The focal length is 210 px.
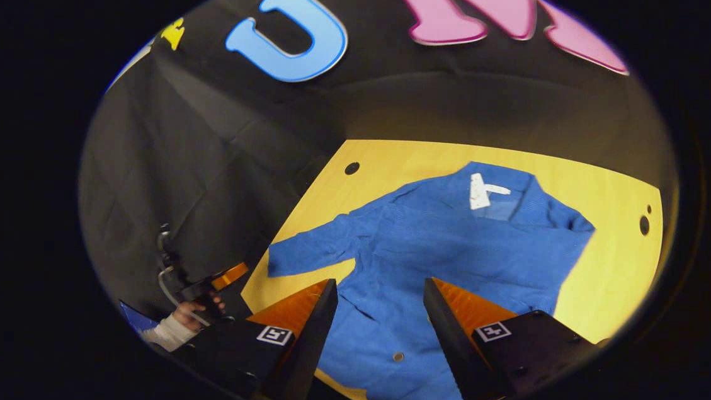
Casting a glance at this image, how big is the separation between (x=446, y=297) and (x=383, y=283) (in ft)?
0.96

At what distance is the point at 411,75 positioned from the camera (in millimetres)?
304

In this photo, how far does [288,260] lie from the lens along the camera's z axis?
0.55 m

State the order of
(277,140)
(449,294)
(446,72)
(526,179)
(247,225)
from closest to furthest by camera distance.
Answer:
(449,294) → (446,72) → (526,179) → (277,140) → (247,225)

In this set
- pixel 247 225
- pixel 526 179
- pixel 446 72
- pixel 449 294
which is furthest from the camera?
pixel 247 225

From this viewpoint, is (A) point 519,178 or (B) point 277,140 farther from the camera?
(B) point 277,140

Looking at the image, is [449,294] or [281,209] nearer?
[449,294]

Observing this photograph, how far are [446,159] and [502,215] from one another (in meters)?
0.22

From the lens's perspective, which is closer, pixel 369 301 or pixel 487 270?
pixel 487 270

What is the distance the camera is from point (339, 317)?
0.36 meters

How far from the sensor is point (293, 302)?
0.10m

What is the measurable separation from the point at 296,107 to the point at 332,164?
0.27 m

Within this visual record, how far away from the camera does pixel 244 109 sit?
599mm

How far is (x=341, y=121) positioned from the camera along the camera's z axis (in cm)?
61.7

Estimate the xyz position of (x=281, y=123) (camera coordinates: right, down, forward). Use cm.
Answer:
(-28.4, -32.6, 68.1)

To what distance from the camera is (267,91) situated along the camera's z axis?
0.53m

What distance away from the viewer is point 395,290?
34.4 centimetres

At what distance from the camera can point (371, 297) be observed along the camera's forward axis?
0.36 m

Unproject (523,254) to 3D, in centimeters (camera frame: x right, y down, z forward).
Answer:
(28.5, 10.8, 24.4)

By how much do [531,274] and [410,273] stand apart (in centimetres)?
23.2

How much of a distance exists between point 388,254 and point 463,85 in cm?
41.0

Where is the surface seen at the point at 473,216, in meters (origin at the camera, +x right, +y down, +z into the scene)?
(0.232, 0.037, 0.346)

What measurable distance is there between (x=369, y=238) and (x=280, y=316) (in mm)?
379
